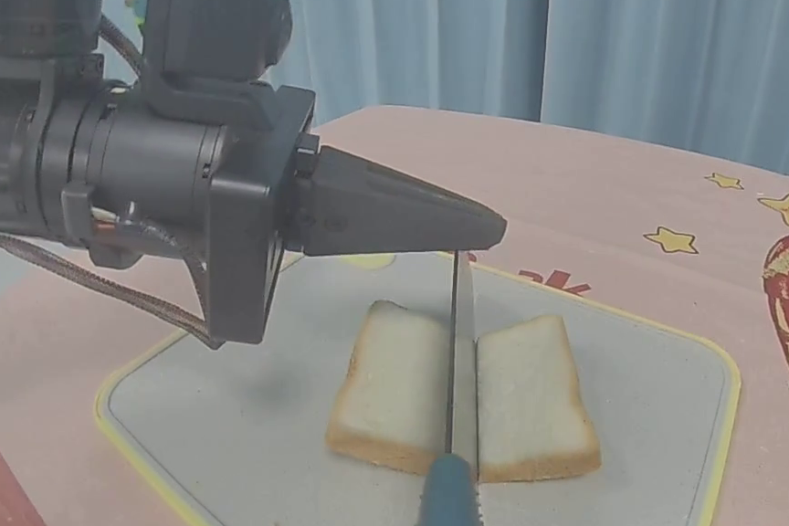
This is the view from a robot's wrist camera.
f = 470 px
Query: Would a finger opening of 2 cm be wide enough for the slice?
Result: No
Query: Considering the location of the slice at <534, 429>, what displacement along the camera's left/right, up/down and forward/back would the blade at <461, 366> need to reach it?
Result: Right: 2.6 cm, down: 2.1 cm, back: 2.4 cm
